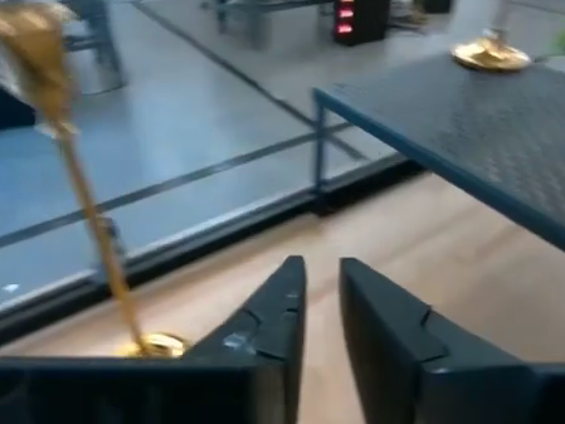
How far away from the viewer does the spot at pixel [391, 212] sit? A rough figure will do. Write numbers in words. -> Forty-eight centimetres.
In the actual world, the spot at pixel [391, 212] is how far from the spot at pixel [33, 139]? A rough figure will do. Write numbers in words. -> Two hundred forty-seven centimetres.
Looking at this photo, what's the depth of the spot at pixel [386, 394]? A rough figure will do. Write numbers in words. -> Seven centimetres.
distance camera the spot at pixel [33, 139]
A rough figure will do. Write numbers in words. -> Two hundred thirty-five centimetres.
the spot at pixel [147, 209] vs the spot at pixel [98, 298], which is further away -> The spot at pixel [147, 209].
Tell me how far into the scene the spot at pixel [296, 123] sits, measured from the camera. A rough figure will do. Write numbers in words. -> Two hundred forty-four centimetres.
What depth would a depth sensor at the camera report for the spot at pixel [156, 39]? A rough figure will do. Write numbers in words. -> Three hundred eight centimetres.
